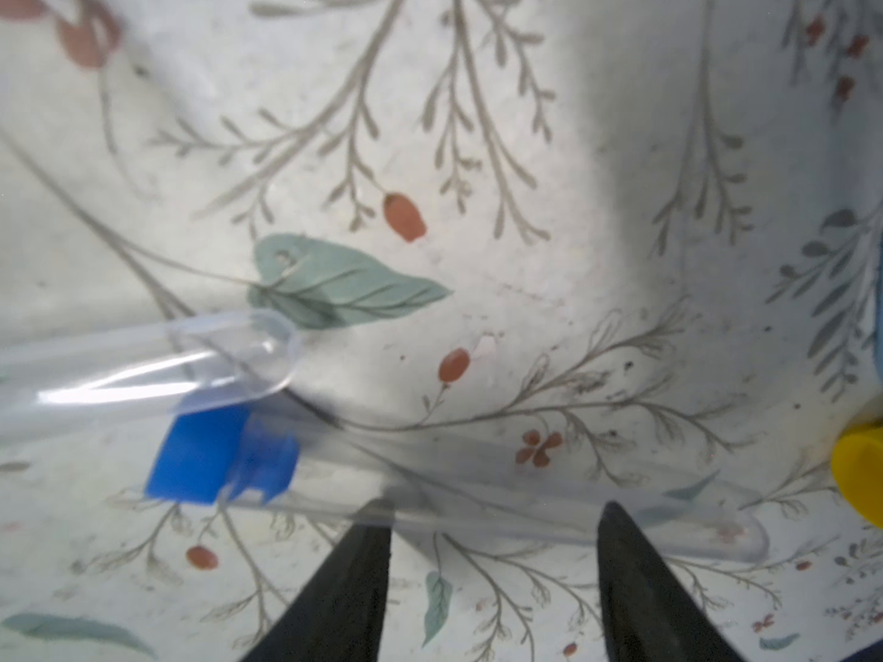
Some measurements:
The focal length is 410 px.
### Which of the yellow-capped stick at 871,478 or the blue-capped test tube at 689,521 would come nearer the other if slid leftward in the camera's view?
the yellow-capped stick

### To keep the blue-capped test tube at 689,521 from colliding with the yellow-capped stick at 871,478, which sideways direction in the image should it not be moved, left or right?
right

